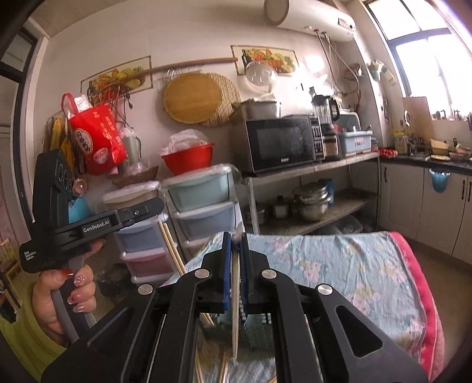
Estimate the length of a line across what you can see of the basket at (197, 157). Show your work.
True size ≈ 23.8 cm
Opposite edges: (167, 166), (212, 153)
Size in the image = √((212 - 167)² + (166 - 153)²) = 47 px
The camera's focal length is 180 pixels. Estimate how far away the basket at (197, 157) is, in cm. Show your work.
Distance from the camera = focal length × true size / size in the image = 180 × 23.8 / 47 = 91.1 cm
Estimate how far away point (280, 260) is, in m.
0.55
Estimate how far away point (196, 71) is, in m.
1.01
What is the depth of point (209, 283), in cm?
7.7
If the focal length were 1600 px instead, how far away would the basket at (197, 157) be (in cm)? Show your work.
Distance from the camera = focal length × true size / size in the image = 1600 × 23.8 / 47 = 810.2 cm
